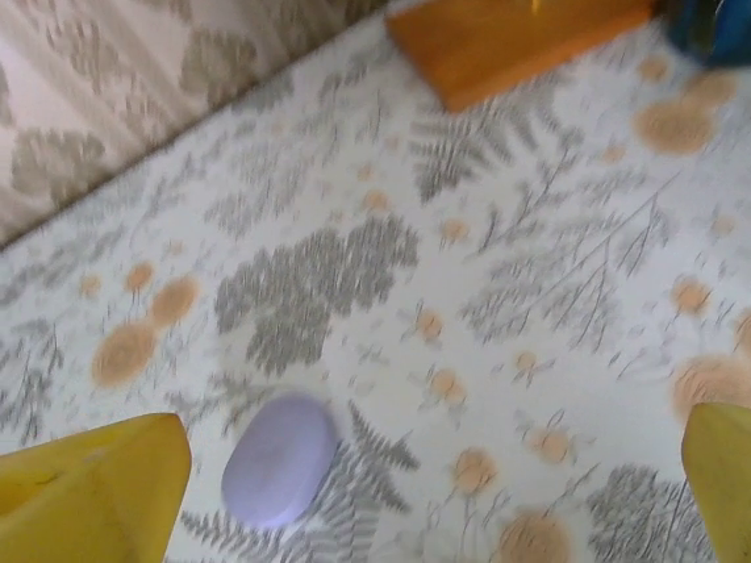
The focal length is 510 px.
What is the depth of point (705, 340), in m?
0.246
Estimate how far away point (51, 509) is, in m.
0.064
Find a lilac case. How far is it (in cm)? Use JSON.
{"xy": [279, 462], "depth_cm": 22.9}
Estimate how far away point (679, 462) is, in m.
0.220
